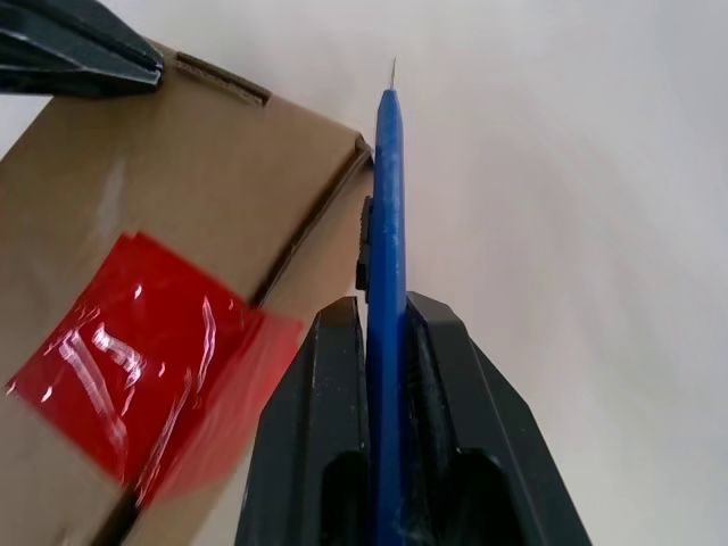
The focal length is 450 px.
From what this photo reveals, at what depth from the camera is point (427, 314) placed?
76 millimetres

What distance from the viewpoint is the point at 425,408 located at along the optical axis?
6.6 centimetres

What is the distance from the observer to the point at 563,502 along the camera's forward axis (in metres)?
0.054

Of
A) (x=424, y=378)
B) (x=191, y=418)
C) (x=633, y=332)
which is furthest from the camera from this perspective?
(x=633, y=332)

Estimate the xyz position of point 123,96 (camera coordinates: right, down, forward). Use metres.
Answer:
(-0.062, -0.047, 0.118)

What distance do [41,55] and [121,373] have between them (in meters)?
0.079

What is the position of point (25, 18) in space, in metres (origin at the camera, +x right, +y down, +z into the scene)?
(-0.080, -0.061, 0.107)

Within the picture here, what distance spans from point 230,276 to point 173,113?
50mm

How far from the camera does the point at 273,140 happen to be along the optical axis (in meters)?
0.109

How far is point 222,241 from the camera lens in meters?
0.103

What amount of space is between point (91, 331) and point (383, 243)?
6.9cm

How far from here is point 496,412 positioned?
6.1 cm

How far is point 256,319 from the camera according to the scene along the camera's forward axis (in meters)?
0.099

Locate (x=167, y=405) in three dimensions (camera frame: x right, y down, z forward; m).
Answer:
(-0.040, 0.028, 0.093)

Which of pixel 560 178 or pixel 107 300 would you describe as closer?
pixel 107 300

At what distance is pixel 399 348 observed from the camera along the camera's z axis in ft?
0.247

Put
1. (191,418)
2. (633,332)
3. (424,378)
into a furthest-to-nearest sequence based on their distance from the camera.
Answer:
(633,332)
(191,418)
(424,378)

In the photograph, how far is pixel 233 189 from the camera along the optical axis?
0.107 metres

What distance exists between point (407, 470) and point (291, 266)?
0.053m

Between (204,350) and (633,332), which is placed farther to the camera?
(633,332)

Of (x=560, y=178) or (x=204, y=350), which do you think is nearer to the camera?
(x=204, y=350)

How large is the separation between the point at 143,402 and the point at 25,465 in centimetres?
2.8

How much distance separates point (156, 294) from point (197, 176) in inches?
1.19
